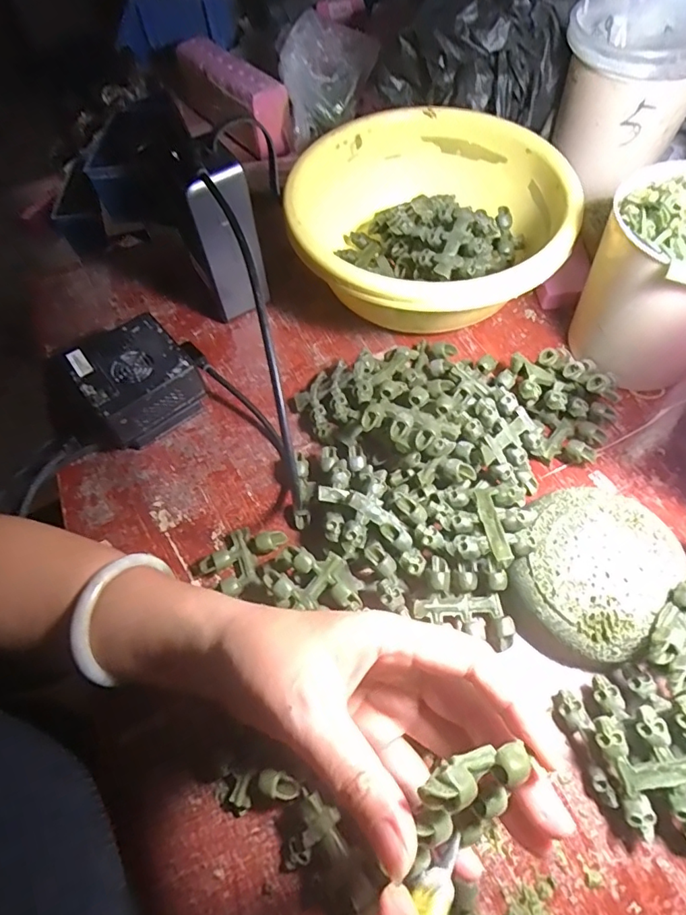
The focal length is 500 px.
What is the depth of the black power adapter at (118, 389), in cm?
39.0
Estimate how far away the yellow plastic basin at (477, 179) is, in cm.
42.7
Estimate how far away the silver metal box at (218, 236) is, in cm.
39.9
